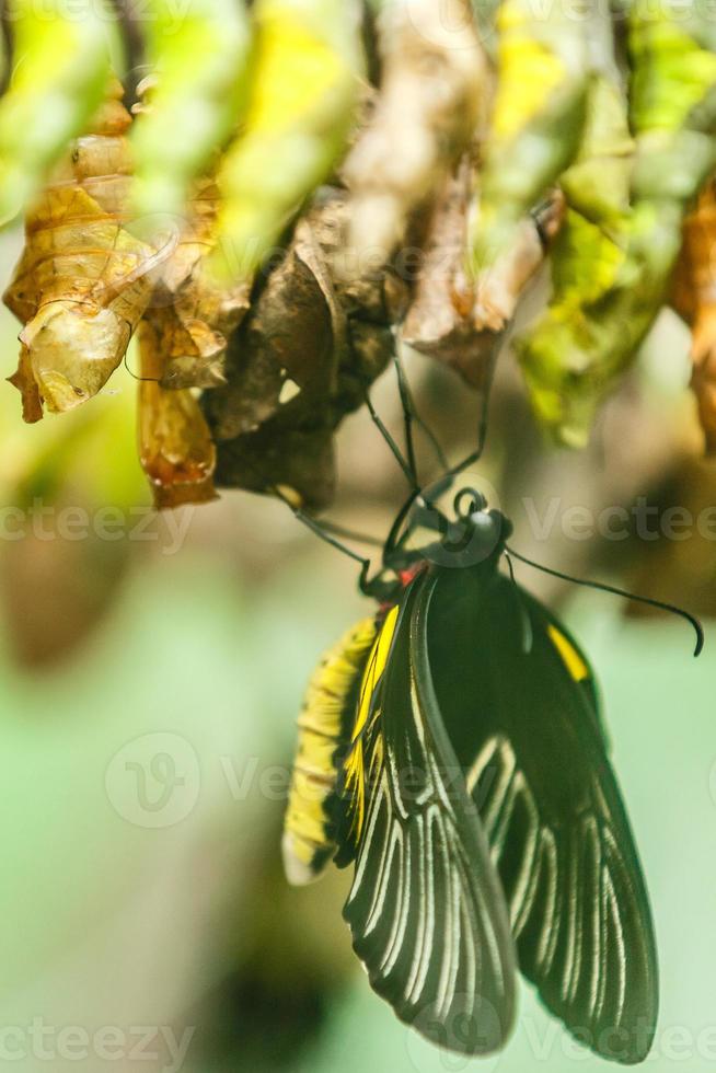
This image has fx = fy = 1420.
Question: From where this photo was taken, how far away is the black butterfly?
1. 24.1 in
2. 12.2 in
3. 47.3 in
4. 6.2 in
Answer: 4

